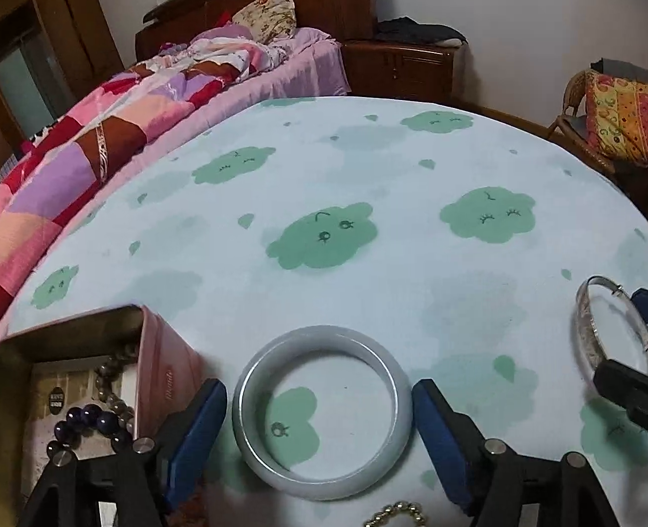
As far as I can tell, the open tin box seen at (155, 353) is 10 cm from the camera.
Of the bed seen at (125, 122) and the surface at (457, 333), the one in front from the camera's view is the surface at (457, 333).
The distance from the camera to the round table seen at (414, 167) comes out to 20 cm.
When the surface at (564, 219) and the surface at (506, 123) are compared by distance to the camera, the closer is the surface at (564, 219).
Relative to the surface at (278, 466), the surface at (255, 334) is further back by 4 cm.
